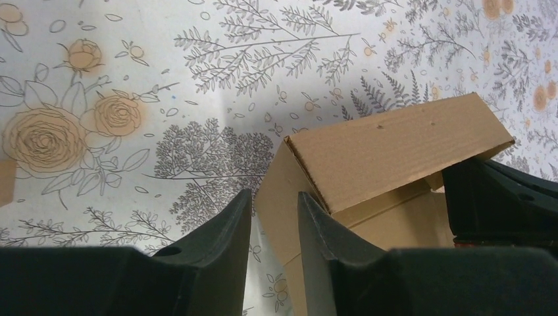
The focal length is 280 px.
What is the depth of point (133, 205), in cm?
18.9
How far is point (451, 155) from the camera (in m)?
0.18
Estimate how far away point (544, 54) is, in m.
0.43
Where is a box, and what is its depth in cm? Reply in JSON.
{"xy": [366, 162], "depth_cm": 15.8}
